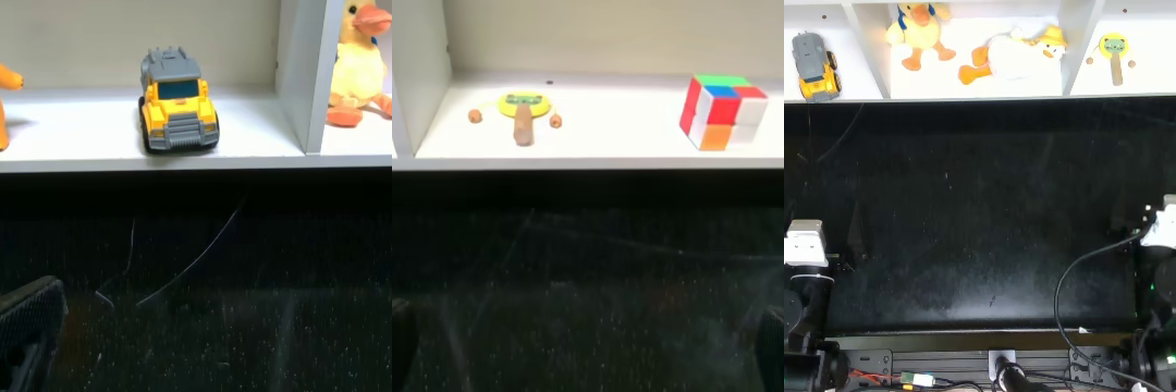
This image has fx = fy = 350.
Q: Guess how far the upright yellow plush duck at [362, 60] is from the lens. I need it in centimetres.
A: About 33.7 centimeters
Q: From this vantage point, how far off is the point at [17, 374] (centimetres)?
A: About 8.7 centimeters
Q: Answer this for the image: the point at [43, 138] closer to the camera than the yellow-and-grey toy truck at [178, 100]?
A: No
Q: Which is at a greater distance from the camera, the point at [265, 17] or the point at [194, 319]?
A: The point at [265, 17]
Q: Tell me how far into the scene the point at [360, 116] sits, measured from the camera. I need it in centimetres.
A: About 33.4 centimeters
